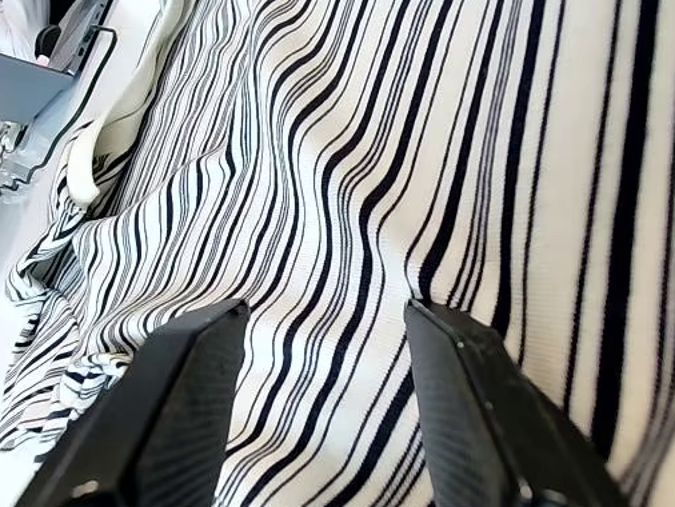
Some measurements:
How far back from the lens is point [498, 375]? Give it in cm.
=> 6.3 cm
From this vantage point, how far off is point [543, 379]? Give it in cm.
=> 7.9 cm
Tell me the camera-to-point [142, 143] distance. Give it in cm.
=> 32.2 cm
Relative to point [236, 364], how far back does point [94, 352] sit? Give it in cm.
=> 10.7 cm
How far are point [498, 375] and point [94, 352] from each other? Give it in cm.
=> 19.9 cm
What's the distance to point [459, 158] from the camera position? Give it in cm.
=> 11.3 cm
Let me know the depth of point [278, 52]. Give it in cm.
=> 19.8 cm
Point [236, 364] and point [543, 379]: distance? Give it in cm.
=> 6.5 cm
